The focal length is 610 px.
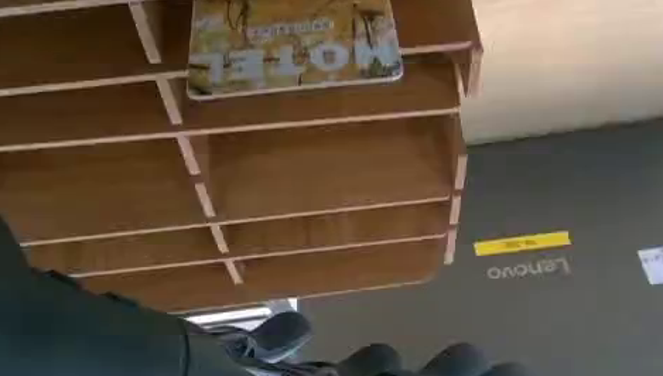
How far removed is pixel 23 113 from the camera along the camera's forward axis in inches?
8.79

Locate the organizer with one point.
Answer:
(207, 184)

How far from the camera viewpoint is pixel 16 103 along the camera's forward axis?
225mm

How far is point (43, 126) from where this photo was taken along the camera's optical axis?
0.726ft

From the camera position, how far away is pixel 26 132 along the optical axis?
0.221 m

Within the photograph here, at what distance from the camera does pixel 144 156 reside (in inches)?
10.41

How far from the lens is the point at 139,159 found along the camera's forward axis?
0.264 meters

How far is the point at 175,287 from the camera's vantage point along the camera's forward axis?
0.294 m

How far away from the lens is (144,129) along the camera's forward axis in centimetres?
21.8

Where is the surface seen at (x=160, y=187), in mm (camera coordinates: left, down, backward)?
(70, 0, -261)

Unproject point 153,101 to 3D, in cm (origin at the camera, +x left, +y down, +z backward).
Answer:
(6.2, -3.0, -22.0)

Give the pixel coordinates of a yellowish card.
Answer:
[296,36]
